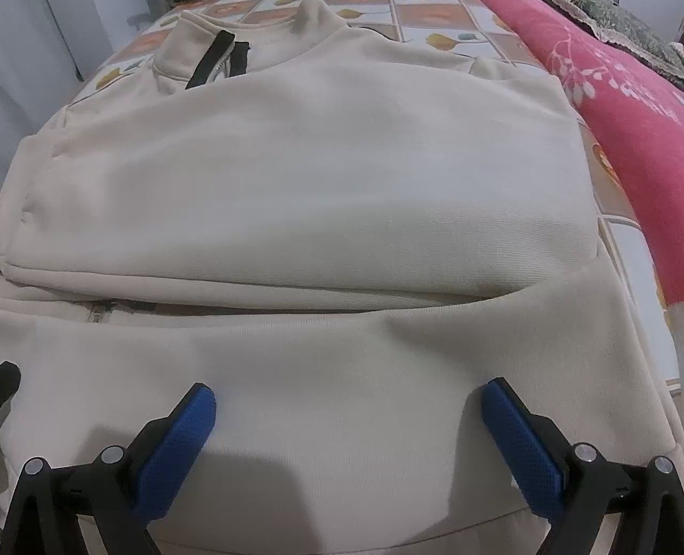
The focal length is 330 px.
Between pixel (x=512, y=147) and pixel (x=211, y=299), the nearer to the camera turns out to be pixel (x=211, y=299).
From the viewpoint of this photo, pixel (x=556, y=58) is 23 centimeters away.
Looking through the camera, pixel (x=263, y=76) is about 18 centimeters away.
